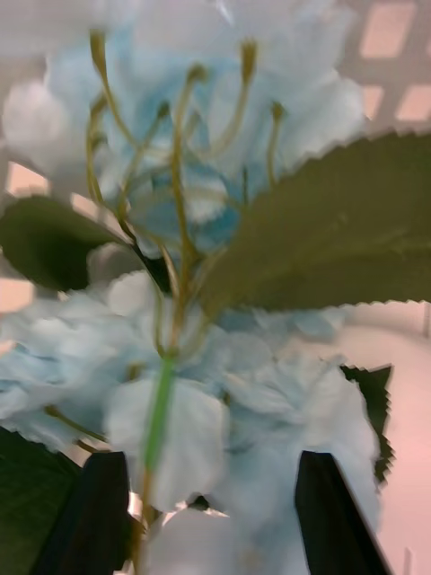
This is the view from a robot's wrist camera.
Give me the depth of the surface at 351,520. Estimated at 72 mm.
Quick one: depth of the surface at 412,454? I'd say 178 mm.
camera to the surface at 287,243 distance pls The depth is 116 mm.
At what distance from the camera does the surface at 247,245 appear? About 115 mm.
what is distance of the surface at 367,49 to the camera The surface at 367,49 sits about 204 mm away.
What distance is there between the surface at 402,313 and the surface at 247,245? Roughly 113 mm in a straight line.
